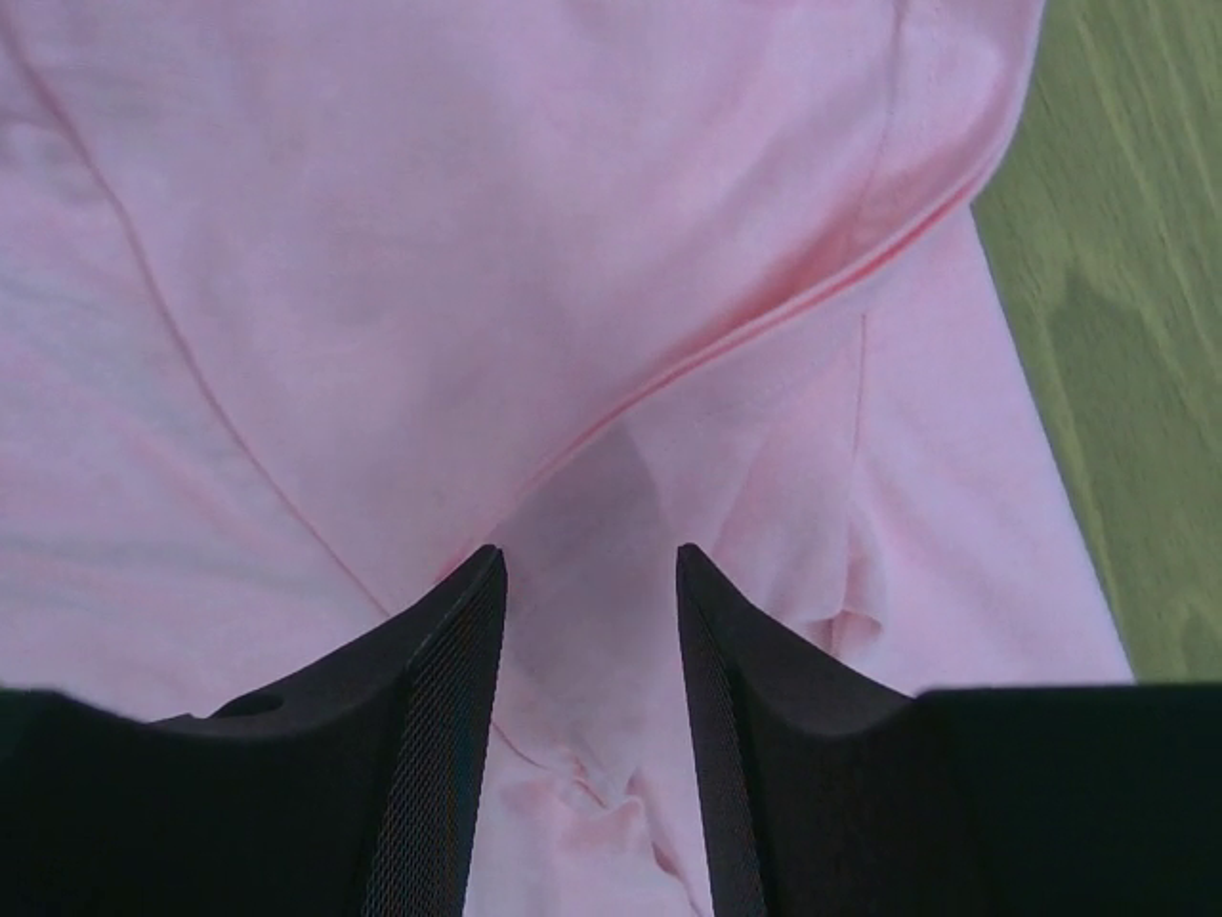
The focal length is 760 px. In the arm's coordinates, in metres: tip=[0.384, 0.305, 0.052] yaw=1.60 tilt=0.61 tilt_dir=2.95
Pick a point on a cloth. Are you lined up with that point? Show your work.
Cloth: pixel (384, 285)
Spot straight below the gripper: (577, 523)
Offset right in the picture ≈ -0.037 m
Offset up in the picture ≈ 0.053 m
Picture right, in the arm's axes = (cos(yaw), sin(yaw)) = (cos(1.60), sin(1.60)) = (-0.029, 1.000)
Picture up, in the arm's axes = (-sin(yaw), cos(yaw)) = (-1.000, -0.029)
Move = offset right × picture right + offset up × picture up = -0.037 × (-0.029, 1.000) + 0.053 × (-1.000, -0.029) = (-0.052, -0.039) m
Target = tip + move = (0.384, 0.305) + (-0.052, -0.039) = (0.332, 0.266) m
Distance to move = √((-0.052)² + (-0.039)²) = 0.065 m
Lined up (within 0.02 m)? 0.065 ≥ 0.02, so no
